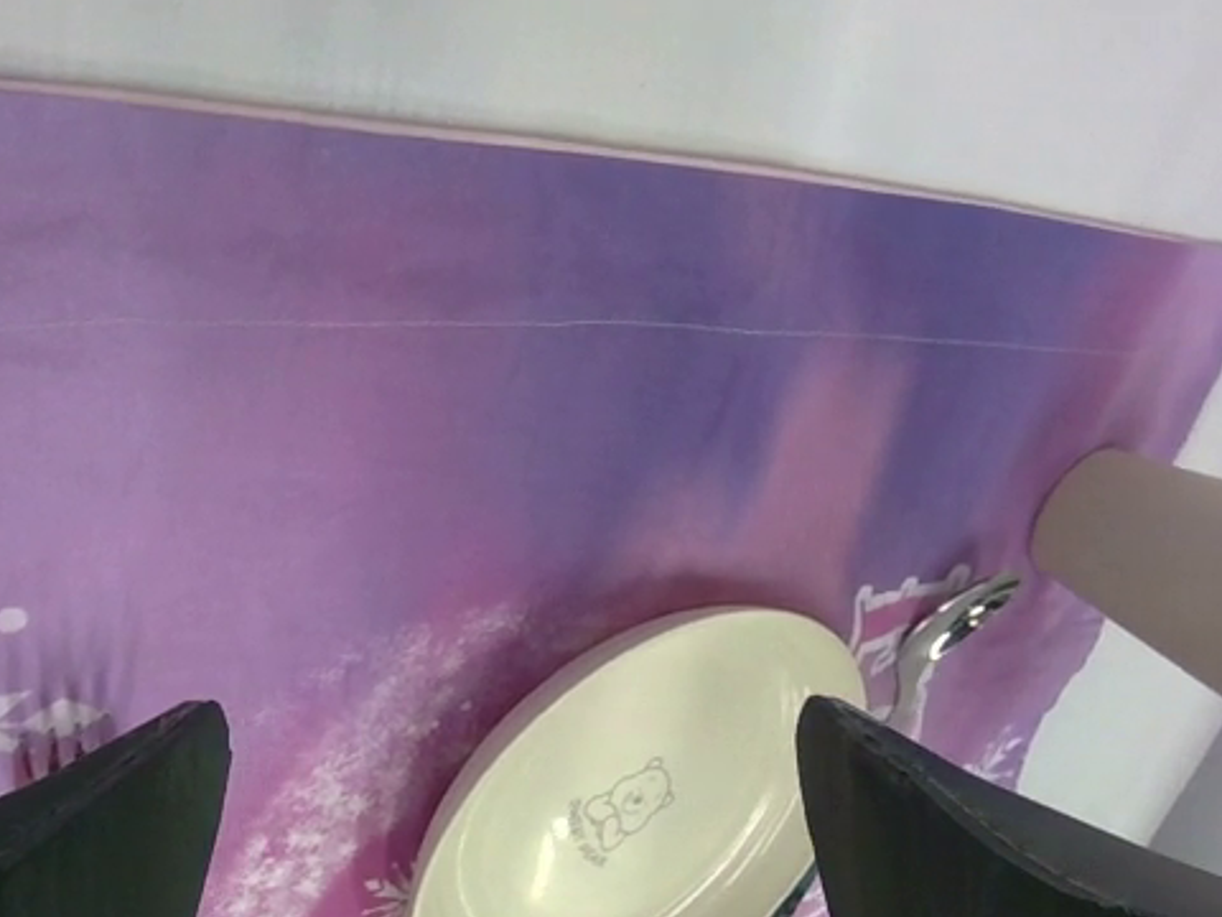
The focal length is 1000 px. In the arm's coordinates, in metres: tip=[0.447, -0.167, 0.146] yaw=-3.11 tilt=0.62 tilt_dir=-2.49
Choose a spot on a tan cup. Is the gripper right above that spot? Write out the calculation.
Tan cup: pixel (1182, 554)
Where the gripper would land: (261, 455)
Error right in the image ≈ 0.329 m
Error up in the image ≈ -0.089 m
Image right, in the arm's axes = (cos(yaw), sin(yaw)) = (cos(-3.11), sin(-3.11)) = (-1.000, -0.032)
Image up, in the arm's axes = (-sin(yaw), cos(yaw)) = (0.032, -1.000)
Move = error right * image right + error up * image up = 0.329 * (-1.000, -0.032) + (-0.089) * (0.032, -1.000) = (-0.332, 0.078) m
New position = tip + move = (0.447, -0.167) + (-0.332, 0.078) = (0.115, -0.089) m
Length of the move = sqrt((-0.332)^2 + 0.078^2) = 0.341 m
Lined up (within 0.02 m)? 0.341 >= 0.02, so no
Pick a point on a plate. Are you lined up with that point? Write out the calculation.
Plate: pixel (617, 839)
Where the gripper would land: (261, 455)
Error right in the image ≈ 0.116 m
Error up in the image ≈ -0.185 m
Image right, in the arm's axes = (cos(yaw), sin(yaw)) = (cos(-3.11), sin(-3.11)) = (-1.000, -0.032)
Image up, in the arm's axes = (-sin(yaw), cos(yaw)) = (0.032, -1.000)
Move = error right * image right + error up * image up = 0.116 * (-1.000, -0.032) + (-0.185) * (0.032, -1.000) = (-0.122, 0.181) m
New position = tip + move = (0.447, -0.167) + (-0.122, 0.181) = (0.325, 0.014) m
Length of the move = sqrt((-0.122)^2 + 0.181^2) = 0.218 m
Lined up (within 0.02 m)? 0.218 >= 0.02, so no
